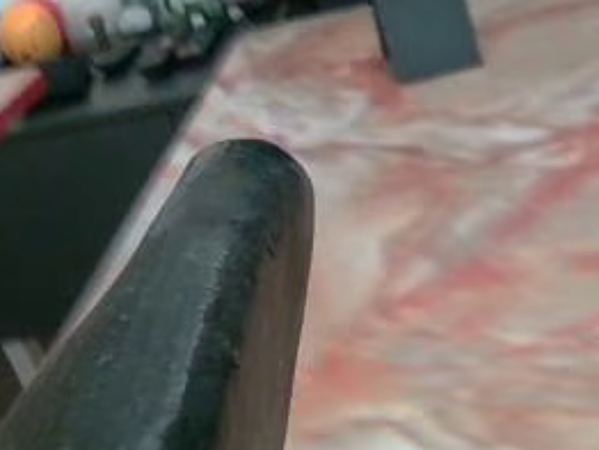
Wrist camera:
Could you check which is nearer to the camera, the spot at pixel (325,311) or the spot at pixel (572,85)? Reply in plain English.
Looking at the spot at pixel (325,311) and the spot at pixel (572,85), the camera sits closer to the spot at pixel (325,311).
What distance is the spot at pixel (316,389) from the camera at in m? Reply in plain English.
The spot at pixel (316,389) lies at roughly 0.37 m from the camera.
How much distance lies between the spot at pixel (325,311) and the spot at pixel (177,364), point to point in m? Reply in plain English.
The straight-line distance between the spot at pixel (325,311) and the spot at pixel (177,364) is 0.35 m.
